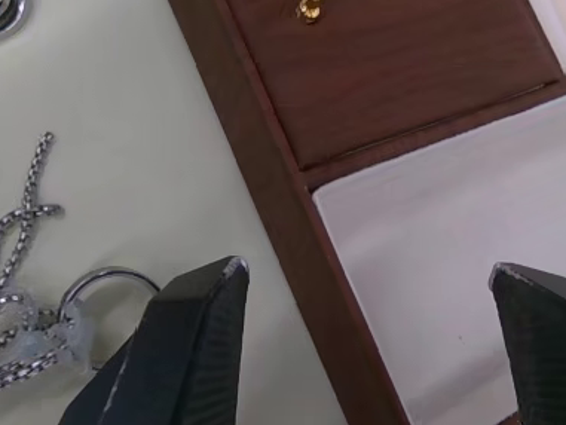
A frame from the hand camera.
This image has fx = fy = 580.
Taking depth into account, the spot at (6, 269) and the spot at (12, 18) are 6 cm apart.
Of the spot at (6, 269) and the spot at (410, 237), the lower depth value goes to the spot at (6, 269).
Seen from the camera, the spot at (76, 162) lies at a depth of 13 cm.
Taking depth into account, the spot at (519, 153) and the spot at (5, 110) are 14 cm apart.
The range from the camera to the spot at (9, 317) is 12 cm.
From the camera's viewpoint, the closer of the spot at (5, 110) and the spot at (519, 153) is the spot at (5, 110).
The actual distance between the spot at (9, 317) and the spot at (76, 162) is close to 4 cm.
In this image, the depth of the spot at (12, 18) is roughly 14 cm.
